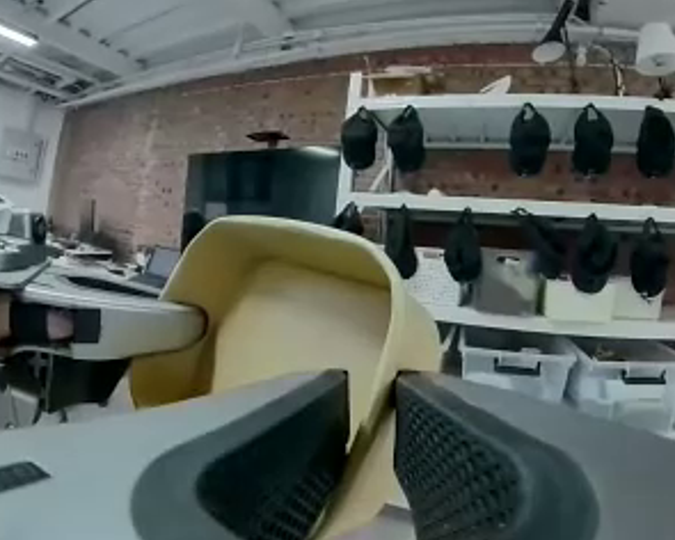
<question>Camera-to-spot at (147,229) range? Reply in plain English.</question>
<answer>Roughly 3.04m from the viewpoint.</answer>
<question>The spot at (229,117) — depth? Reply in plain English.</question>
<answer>It's about 2.57m away.</answer>
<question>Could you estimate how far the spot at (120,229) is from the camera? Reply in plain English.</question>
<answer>I'd estimate 3.25m.</answer>
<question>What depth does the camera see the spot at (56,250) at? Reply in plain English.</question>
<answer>About 2.83m.</answer>
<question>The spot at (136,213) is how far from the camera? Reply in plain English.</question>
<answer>Close to 3.13m.</answer>
